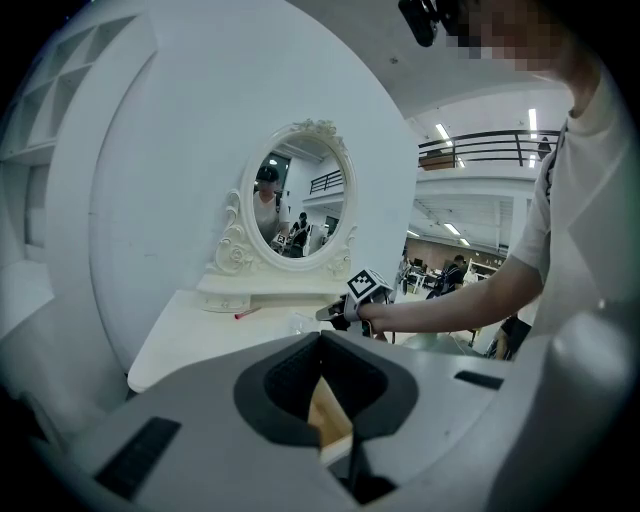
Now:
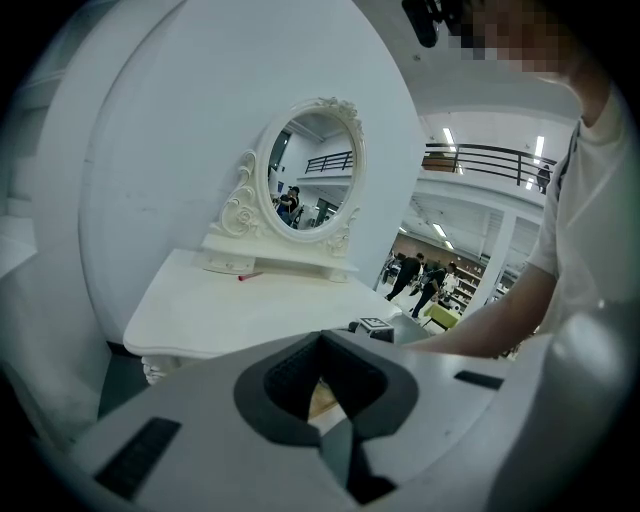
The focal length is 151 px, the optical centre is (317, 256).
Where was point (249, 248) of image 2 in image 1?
[244, 285]
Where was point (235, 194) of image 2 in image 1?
[226, 234]
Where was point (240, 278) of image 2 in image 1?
[237, 316]
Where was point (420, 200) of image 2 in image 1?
[426, 202]
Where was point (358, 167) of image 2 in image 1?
[348, 184]
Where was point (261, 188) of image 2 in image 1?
[249, 224]
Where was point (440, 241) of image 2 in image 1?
[455, 239]
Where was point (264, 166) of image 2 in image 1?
[249, 203]
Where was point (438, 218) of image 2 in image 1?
[448, 217]
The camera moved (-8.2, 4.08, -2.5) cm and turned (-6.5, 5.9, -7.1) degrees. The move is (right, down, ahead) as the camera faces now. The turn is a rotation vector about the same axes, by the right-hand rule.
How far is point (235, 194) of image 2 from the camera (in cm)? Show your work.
Same point in image 1: (226, 234)
Lens distortion: too large to triangulate
Depth ≈ 49.1 cm
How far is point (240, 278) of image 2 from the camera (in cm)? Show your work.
Same point in image 1: (237, 316)
Lens distortion: too large to triangulate
Depth ≈ 46.7 cm
